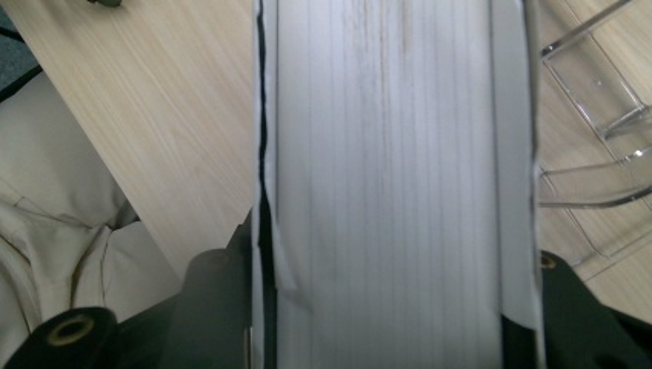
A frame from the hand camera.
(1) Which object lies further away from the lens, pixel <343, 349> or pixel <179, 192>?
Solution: pixel <179, 192>
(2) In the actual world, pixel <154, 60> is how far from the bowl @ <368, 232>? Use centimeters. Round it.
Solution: No bowl in view, so I can't say.
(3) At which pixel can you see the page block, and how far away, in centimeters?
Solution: <385, 177>, 7 centimetres
